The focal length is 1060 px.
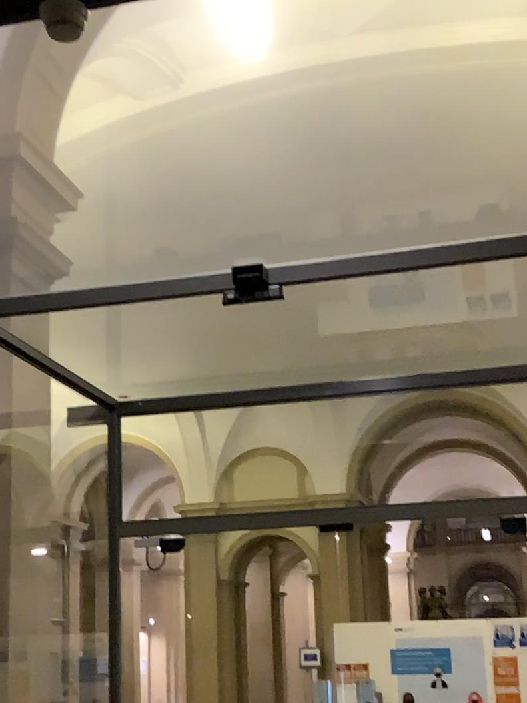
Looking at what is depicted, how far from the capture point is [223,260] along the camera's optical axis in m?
4.37

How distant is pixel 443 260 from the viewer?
433cm

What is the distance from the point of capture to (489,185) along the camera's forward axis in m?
3.79

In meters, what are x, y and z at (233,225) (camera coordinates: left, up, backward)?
(0.11, 0.47, -4.06)

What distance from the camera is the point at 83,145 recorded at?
11.3 ft

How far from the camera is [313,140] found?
345 centimetres

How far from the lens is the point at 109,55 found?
121 inches

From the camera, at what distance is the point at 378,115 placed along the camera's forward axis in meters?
3.31

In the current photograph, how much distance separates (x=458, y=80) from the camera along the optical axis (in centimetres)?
313

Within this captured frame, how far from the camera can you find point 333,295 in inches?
189
